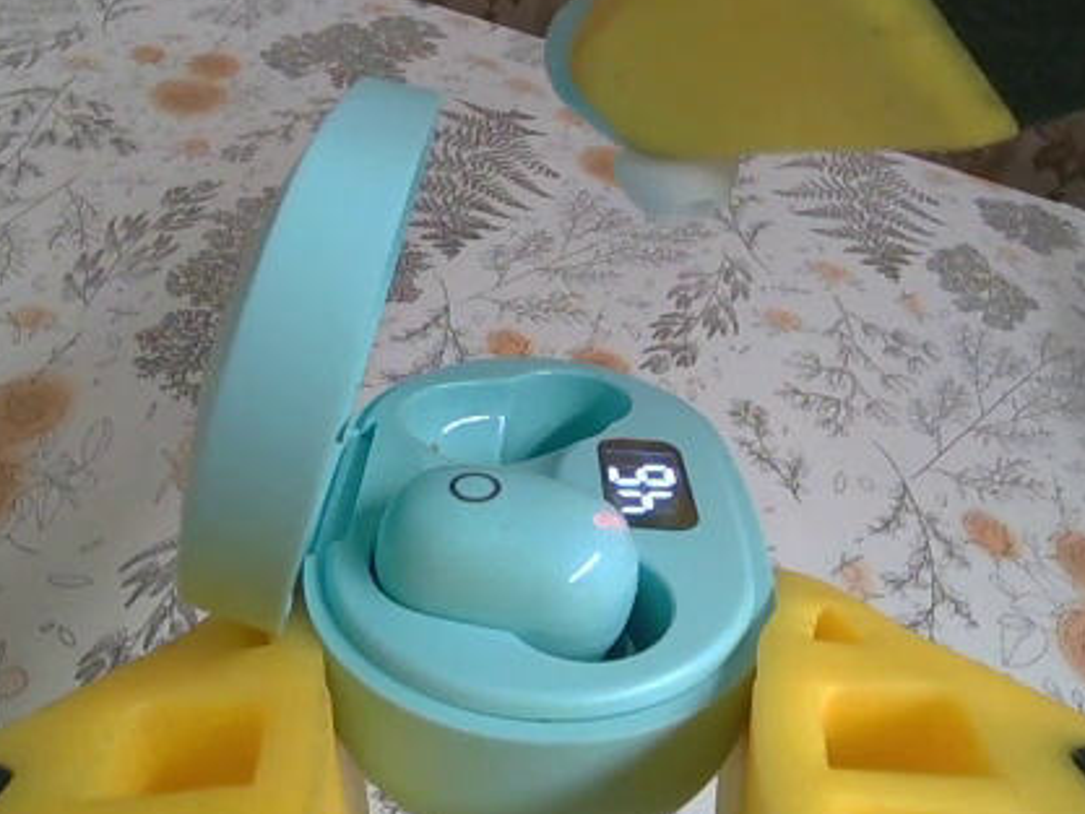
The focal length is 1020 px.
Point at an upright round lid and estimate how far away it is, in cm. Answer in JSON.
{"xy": [287, 347], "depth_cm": 6.6}
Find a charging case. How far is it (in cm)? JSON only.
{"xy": [456, 698], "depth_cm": 7.1}
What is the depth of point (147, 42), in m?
0.600
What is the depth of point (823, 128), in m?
0.093
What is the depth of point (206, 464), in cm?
6.8
